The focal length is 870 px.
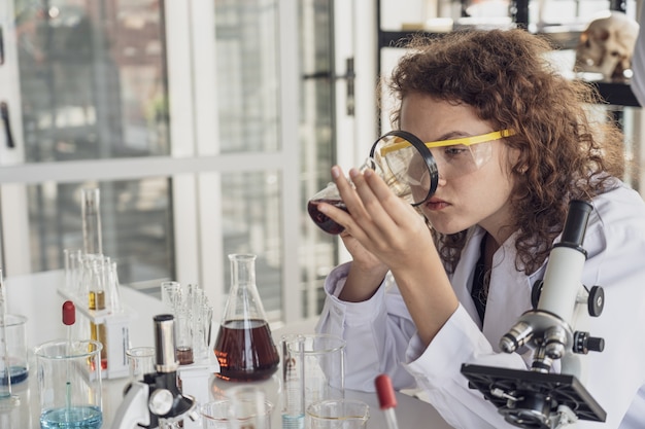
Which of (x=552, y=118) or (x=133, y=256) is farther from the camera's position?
(x=133, y=256)

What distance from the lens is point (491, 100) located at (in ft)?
4.26

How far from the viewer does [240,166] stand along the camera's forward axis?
11.6 ft

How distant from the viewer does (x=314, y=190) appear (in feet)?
13.0

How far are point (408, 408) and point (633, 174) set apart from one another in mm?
623

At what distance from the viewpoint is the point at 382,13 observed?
3.99 meters

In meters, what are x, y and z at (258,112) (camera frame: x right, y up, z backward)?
(-0.27, 0.43, -3.63)

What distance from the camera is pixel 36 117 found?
3.19 m

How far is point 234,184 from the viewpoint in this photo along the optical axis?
142 inches

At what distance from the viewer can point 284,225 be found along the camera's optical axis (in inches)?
144

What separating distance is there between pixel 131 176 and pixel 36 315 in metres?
1.46

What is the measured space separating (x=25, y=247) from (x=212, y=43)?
3.54 ft

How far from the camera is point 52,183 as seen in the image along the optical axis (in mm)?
3232

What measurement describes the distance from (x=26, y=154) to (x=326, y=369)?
90.8 inches

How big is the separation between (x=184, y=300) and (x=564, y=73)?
77 centimetres

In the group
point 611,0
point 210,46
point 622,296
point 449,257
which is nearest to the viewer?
point 622,296

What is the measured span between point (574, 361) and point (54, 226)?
2761 mm

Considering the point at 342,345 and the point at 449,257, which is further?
the point at 449,257

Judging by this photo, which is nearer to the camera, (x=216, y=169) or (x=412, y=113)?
(x=412, y=113)

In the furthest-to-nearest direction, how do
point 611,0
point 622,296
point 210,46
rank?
point 210,46 → point 611,0 → point 622,296

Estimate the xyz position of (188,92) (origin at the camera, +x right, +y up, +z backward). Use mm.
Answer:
(-534, 487, -3455)

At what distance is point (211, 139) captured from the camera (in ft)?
11.6

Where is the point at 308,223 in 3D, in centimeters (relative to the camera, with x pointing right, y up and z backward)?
(-6, -4, -400)
